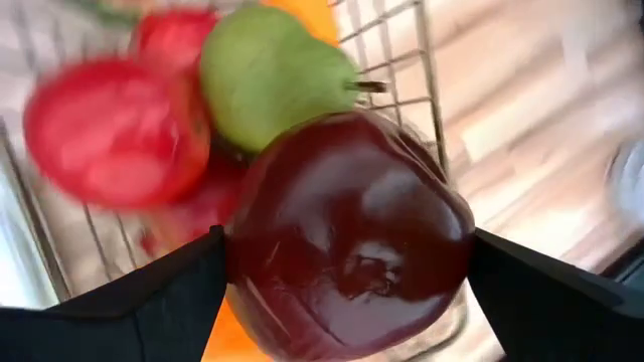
For a loop over y counting up from 0 in top-left-origin pixel coordinates, which is reached first, the dark red glossy apple or the green pear?

the green pear

If this photo were converted to a disparity image with closer points shown lighter, which would be darker, the dark red glossy apple or the green pear?

the green pear

Starting at the camera, which would the arm touch after the longer straight move, the dark red glossy apple or the green pear?

the green pear

If y grows downward from the top of the photo, does the dark red glossy apple have a smaller y than the green pear?

no

